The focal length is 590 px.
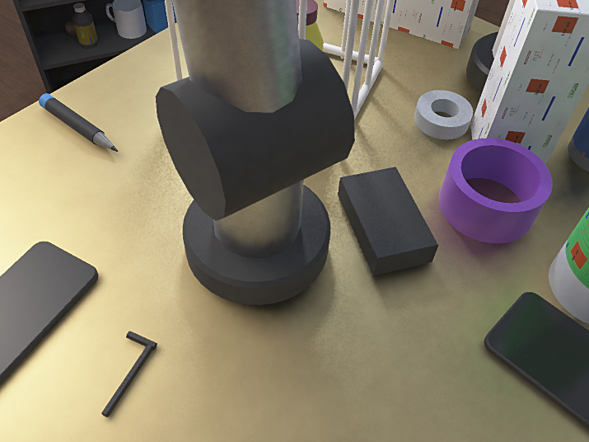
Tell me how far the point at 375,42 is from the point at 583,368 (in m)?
0.389

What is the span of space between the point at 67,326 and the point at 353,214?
27.3 centimetres

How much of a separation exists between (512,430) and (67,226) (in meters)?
0.432

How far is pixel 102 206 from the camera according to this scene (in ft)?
1.901

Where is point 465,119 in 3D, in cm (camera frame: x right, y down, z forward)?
(19.0, -11.3, 65.2)

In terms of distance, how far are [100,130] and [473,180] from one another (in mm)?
399

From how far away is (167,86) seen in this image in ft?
1.319

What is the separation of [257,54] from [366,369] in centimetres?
26.7

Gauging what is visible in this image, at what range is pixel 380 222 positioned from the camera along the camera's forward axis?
544 millimetres

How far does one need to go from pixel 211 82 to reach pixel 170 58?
0.384m

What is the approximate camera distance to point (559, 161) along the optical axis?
25.29 inches

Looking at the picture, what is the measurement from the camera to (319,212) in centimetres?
53.9

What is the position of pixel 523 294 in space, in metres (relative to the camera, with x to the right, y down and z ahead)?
(0.205, 0.066, 0.523)

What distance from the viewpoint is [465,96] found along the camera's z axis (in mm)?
707

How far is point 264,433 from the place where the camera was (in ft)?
1.464

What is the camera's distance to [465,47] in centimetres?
76.9

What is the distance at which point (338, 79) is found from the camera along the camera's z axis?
16.27 inches

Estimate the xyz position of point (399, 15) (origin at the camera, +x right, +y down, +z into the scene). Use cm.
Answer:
(13.8, -27.0, 77.1)
